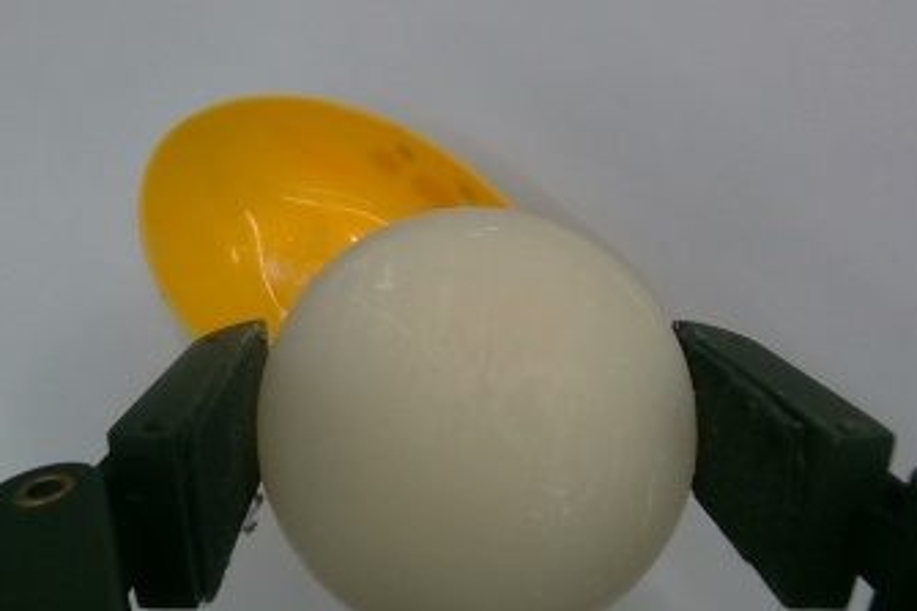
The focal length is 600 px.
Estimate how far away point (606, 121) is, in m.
0.208
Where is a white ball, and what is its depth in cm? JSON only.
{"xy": [480, 404], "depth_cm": 7.8}
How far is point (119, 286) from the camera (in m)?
0.214
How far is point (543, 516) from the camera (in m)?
0.077
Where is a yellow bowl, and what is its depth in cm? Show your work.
Pixel: (283, 171)
Opposite edges: (153, 270), (406, 129)
Span in pixels = sqrt((406 - 153)^2 + (270 - 129)^2) = 290 px
Real span ≈ 7.6 cm
Depth = focal length * real span / span in pixels = 600 * 7.6 / 290 = 15.7 cm
